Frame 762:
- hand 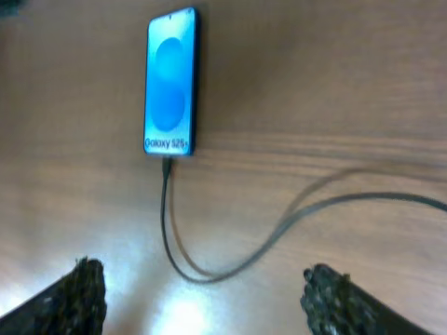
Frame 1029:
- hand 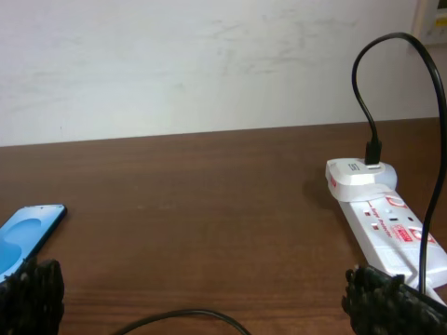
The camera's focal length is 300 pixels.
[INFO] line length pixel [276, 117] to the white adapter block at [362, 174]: 0.30 meters
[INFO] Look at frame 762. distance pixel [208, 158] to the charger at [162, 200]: 0.08 meters
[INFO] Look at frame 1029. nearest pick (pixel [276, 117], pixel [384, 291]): Pixel [384, 291]
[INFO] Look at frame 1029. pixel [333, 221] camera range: 0.37 meters
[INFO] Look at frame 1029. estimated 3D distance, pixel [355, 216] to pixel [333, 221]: 0.04 meters
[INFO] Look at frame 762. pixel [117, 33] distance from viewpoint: 0.40 meters
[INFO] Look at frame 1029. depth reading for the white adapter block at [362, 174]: 0.35 meters
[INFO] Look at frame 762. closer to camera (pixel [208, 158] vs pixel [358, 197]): Pixel [358, 197]
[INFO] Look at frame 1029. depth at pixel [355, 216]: 0.34 meters
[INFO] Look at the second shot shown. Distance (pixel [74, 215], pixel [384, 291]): 0.42 meters
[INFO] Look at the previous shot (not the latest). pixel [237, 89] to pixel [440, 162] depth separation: 0.09 meters
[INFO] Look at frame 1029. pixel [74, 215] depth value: 0.41 meters
